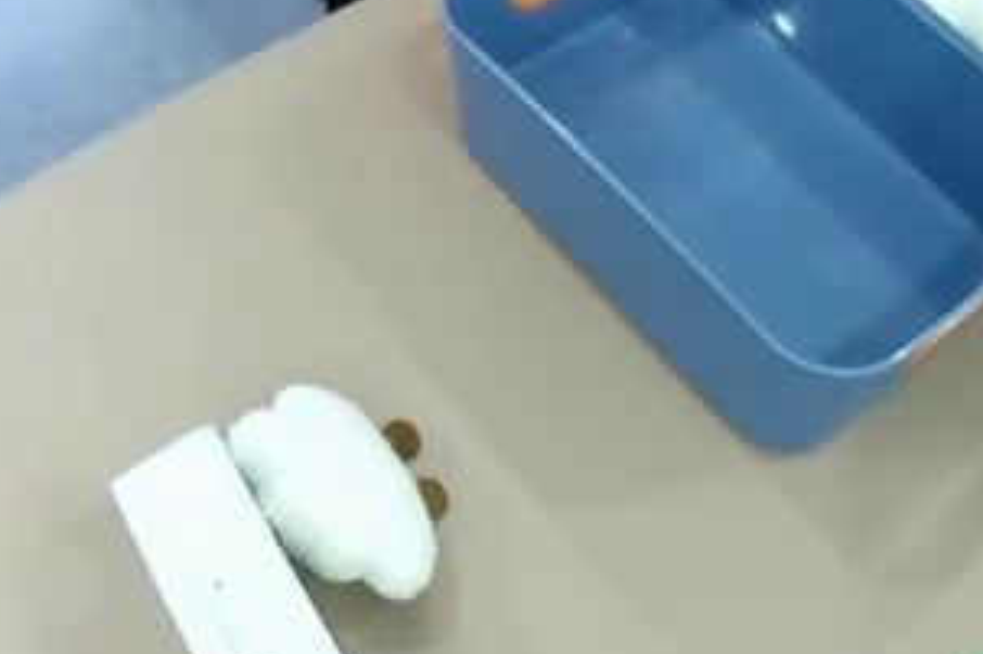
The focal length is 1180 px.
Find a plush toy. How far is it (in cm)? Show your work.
Location: (346, 509)
Opposite edges: (292, 388), (410, 598)
Apparent span = sqrt((410 - 292)^2 + (598 - 388)^2) = 241 px
Real span: about 10.1 cm
Depth = focal length * real span / apparent span = 1180 * 10.1 / 241 = 49.5 cm
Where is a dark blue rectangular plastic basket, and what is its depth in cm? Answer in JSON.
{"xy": [773, 161], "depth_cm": 61.3}
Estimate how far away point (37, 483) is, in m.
0.490
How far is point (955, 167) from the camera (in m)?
0.594
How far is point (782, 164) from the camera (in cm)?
61.4
